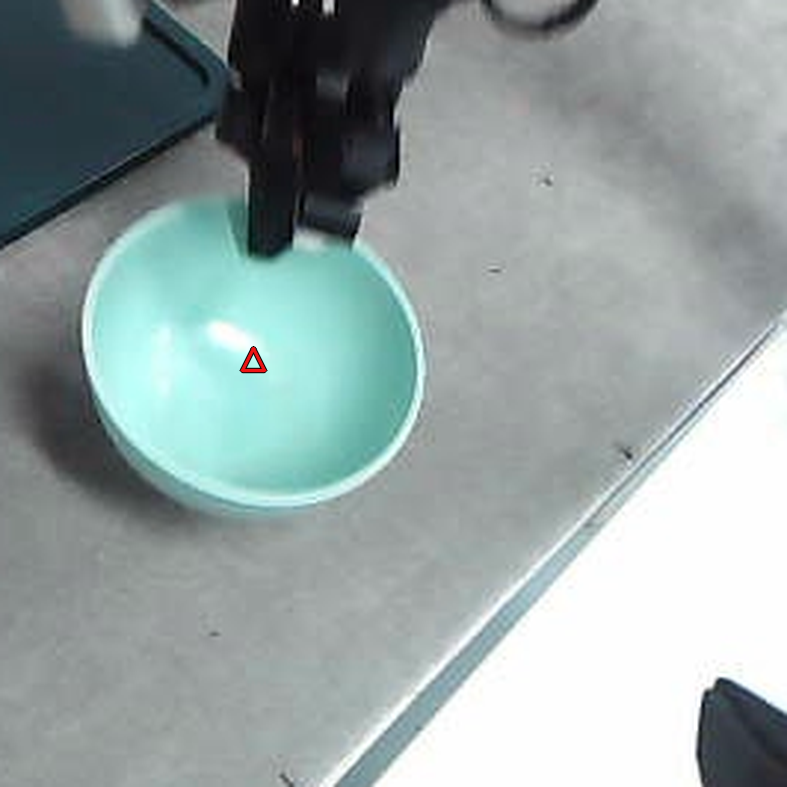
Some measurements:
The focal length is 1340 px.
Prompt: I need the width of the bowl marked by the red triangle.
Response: About 12.8 cm.

